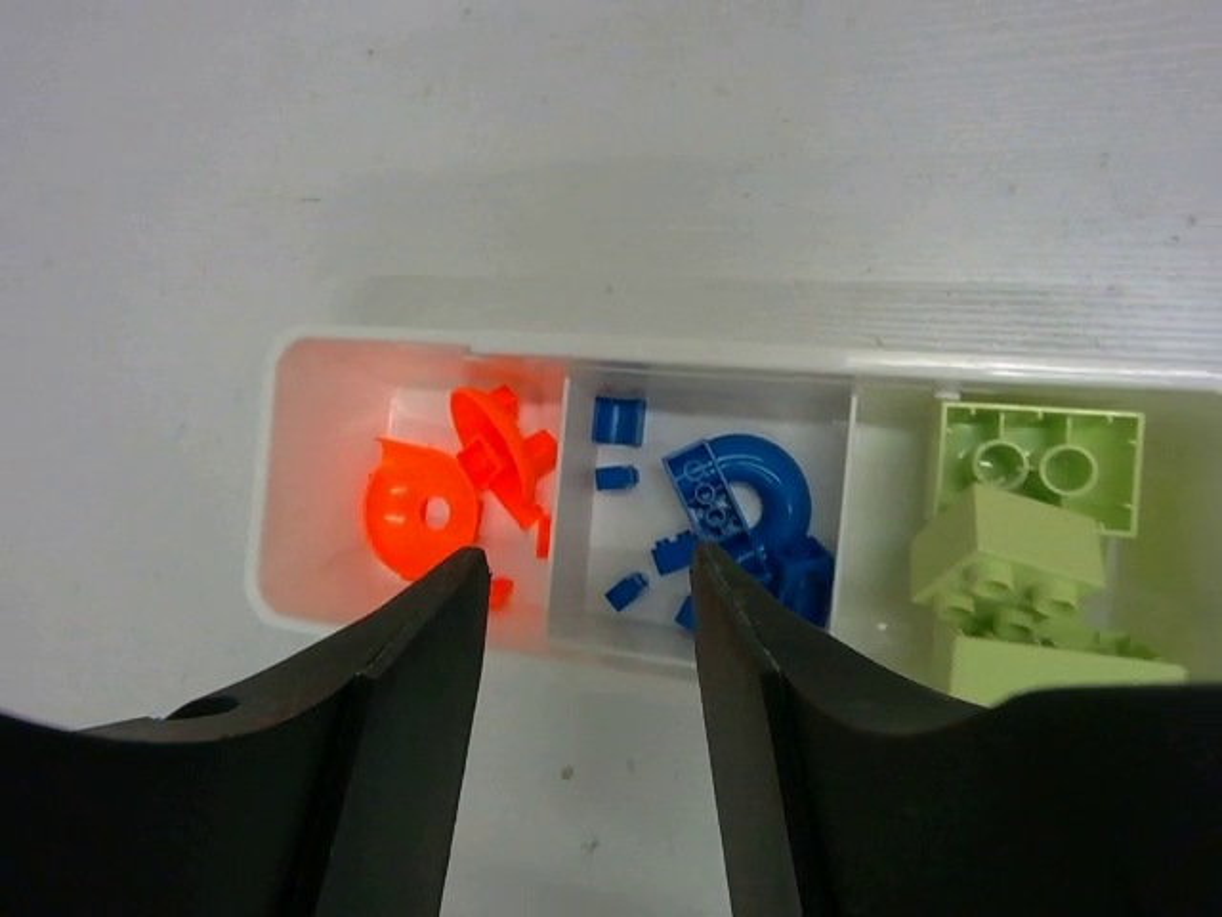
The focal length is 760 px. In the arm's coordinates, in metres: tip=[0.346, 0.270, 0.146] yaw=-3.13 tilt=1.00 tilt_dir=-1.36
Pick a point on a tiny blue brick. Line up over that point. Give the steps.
Tiny blue brick: at (631, 587)
Where the gripper would land: (703, 548)
Error right in the picture: about -0.022 m
Error up in the picture: about -0.013 m
Picture right, in the arm's axes = (cos(yaw), sin(yaw)) = (cos(-3.13), sin(-3.13)) = (-1.000, -0.012)
Picture up, in the arm's axes = (-sin(yaw), cos(yaw)) = (0.012, -1.000)
Move = error right * picture right + error up * picture up = -0.022 * (-1.000, -0.012) + (-0.013) * (0.012, -1.000) = (0.022, 0.013) m
Target = tip + move = (0.346, 0.270) + (0.022, 0.013) = (0.368, 0.283) m
Distance to move = sqrt(0.022^2 + 0.013^2) = 0.026 m
Lined up to begin with (within 0.02 m)? 0.026 >= 0.02, so no
